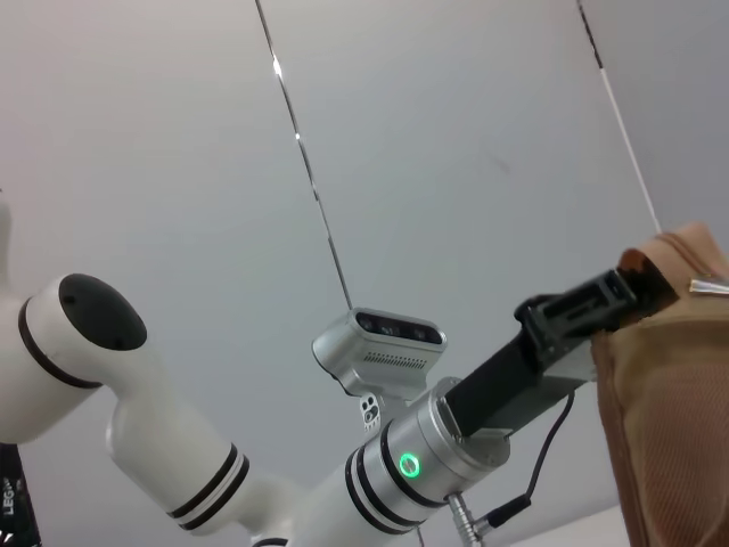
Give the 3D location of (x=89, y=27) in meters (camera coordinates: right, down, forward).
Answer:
(-0.330, -0.288, 0.813)

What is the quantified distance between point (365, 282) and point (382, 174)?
132 mm

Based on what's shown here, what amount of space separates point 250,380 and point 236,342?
0.147 feet

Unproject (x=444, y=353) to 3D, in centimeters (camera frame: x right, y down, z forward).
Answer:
(8.5, 9.3, 80.6)

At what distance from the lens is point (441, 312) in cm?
81.2

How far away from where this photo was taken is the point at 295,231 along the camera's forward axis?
2.638 ft

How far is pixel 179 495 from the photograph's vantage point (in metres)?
0.435

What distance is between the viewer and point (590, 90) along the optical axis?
2.848 feet

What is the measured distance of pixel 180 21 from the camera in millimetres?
827

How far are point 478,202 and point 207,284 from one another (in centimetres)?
33.5

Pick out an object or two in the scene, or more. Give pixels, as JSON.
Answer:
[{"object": "bag", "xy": [672, 422]}]

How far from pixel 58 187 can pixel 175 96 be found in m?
0.168

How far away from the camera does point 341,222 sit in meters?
0.813

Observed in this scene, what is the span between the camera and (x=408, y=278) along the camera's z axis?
813mm

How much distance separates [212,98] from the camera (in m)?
0.817
